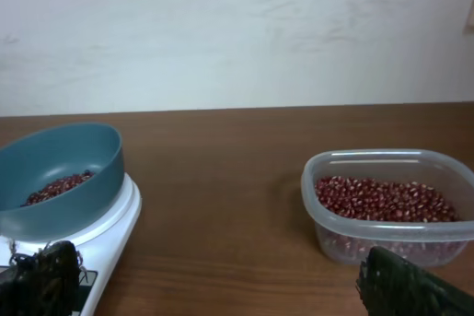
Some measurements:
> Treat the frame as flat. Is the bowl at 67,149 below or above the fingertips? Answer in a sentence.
In the frame, the bowl at 67,149 is above the fingertips.
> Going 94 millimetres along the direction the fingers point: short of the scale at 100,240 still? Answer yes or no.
yes
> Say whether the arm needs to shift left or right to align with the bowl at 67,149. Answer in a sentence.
Relative to my fingers, the bowl at 67,149 is on my left.
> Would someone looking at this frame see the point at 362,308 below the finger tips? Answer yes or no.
Yes.
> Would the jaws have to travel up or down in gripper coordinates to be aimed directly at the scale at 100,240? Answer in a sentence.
In gripper coordinates, pointing straight at the scale at 100,240 requires the gripper to move down.
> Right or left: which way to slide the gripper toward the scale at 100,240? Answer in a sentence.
With the gripper as reference, the scale at 100,240 sits to the left.
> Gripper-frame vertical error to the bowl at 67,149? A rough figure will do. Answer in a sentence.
In the gripper frame, the vertical correction needed to align with the bowl at 67,149 is 0.10 metres down.
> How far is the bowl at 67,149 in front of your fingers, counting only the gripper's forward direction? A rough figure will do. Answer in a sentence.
The approach depth from the fingertips to the bowl at 67,149 is about 0.29 metres.
